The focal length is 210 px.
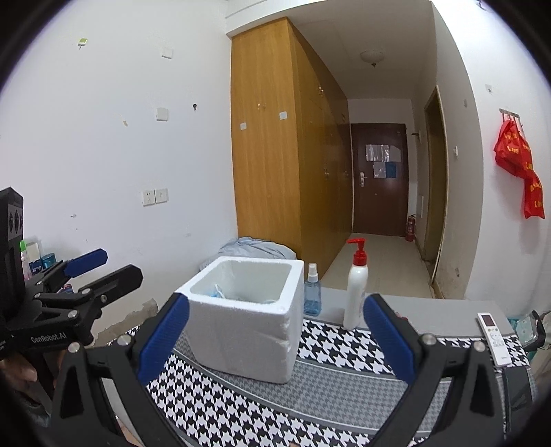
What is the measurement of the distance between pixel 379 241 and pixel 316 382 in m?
3.348

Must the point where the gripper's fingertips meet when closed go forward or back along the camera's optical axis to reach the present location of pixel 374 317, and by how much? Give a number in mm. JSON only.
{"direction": "back", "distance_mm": 37}

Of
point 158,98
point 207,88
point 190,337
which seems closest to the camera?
point 190,337

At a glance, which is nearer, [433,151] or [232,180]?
[232,180]

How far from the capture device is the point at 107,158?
0.786m

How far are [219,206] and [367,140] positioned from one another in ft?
9.891

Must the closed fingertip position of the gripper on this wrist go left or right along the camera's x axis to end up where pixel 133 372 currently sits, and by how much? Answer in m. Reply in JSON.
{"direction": "left", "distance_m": 0.050}

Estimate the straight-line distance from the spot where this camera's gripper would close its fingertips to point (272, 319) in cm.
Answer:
13.8

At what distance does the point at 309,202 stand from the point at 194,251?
38.02 inches

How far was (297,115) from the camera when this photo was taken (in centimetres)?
135.2

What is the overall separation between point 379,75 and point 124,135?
3.073 meters

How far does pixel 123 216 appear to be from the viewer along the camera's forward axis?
92.9 centimetres

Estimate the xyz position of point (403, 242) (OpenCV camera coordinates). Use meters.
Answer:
(2.130, 0.137, 3.079)

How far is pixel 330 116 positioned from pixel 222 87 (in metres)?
1.300

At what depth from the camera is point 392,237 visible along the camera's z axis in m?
3.393

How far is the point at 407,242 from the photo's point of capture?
3027 mm

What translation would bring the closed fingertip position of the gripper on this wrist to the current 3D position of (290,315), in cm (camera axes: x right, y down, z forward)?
(1.7, 6.7, 12.6)

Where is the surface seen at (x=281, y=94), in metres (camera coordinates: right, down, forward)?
(0.042, -1.040, 1.322)

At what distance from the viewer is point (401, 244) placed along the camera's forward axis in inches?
117.42

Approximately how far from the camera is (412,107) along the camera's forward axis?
2.614 m

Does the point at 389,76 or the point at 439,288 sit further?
the point at 389,76

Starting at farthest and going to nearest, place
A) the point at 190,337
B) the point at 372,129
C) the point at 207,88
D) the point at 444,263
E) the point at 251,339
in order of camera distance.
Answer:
the point at 372,129, the point at 444,263, the point at 207,88, the point at 190,337, the point at 251,339

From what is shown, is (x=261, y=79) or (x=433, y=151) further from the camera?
(x=433, y=151)

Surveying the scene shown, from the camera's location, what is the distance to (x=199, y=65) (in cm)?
115.3

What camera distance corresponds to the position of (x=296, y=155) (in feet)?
4.636

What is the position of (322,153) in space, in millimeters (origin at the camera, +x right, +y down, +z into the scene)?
(450, -775, 1904)

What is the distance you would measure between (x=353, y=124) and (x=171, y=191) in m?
3.408
